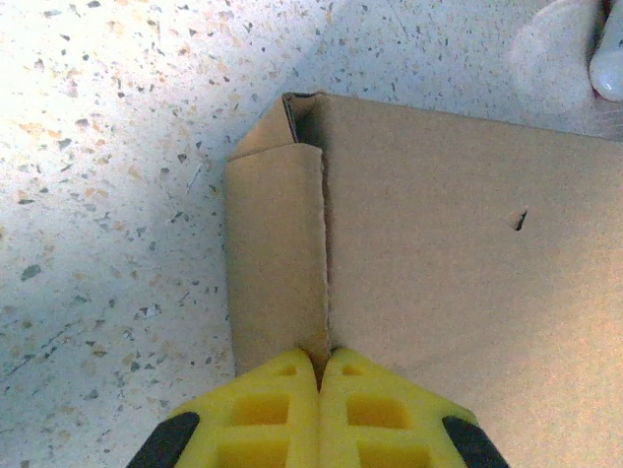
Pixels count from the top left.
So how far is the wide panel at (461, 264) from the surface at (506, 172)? 3.6 cm
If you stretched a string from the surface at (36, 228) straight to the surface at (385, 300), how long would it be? 8.9 cm
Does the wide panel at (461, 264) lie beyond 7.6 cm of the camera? Yes
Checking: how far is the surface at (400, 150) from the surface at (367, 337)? 5.0 cm
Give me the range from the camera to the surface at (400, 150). 10.1 cm
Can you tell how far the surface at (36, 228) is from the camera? 9.3 cm
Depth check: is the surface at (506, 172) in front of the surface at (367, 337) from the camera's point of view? No
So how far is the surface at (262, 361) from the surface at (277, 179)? 5.3 cm
